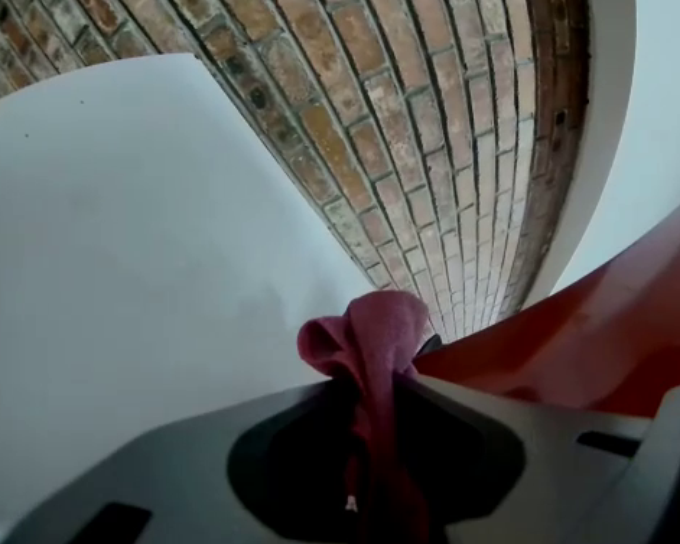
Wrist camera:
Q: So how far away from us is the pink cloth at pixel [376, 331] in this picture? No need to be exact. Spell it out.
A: ten centimetres
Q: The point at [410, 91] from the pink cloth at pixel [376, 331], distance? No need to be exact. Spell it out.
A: thirty-nine centimetres
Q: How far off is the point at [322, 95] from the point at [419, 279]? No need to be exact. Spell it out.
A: fifty-nine centimetres
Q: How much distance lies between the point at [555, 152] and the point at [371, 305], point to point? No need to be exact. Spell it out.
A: sixty-six centimetres
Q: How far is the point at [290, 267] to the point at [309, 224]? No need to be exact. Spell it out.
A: fifteen centimetres
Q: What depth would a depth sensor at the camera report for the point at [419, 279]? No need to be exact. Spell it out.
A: seventy centimetres
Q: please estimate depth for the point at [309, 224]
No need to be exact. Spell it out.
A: forty centimetres
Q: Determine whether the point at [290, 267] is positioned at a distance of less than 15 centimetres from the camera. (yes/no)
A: no
